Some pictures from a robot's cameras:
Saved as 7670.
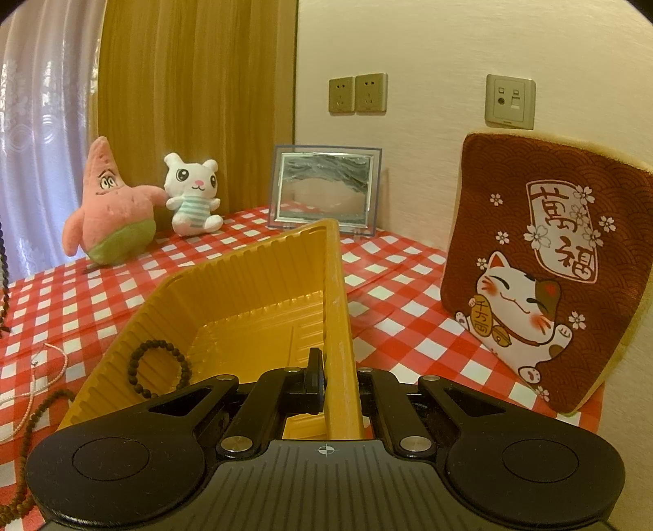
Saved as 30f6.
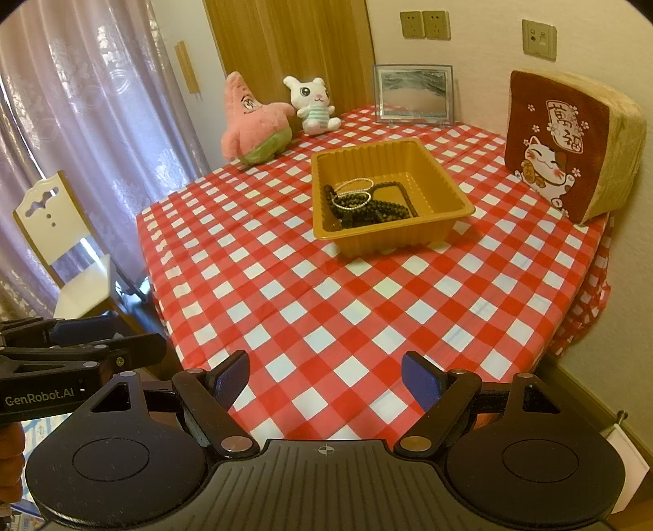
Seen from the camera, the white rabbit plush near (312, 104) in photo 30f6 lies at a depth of 28.1 inches.
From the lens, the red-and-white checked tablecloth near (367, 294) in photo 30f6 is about 15.0 inches away.
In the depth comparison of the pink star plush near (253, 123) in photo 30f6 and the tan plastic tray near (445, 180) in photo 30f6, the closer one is the tan plastic tray.
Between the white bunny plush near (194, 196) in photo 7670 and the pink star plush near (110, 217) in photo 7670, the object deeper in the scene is the white bunny plush.
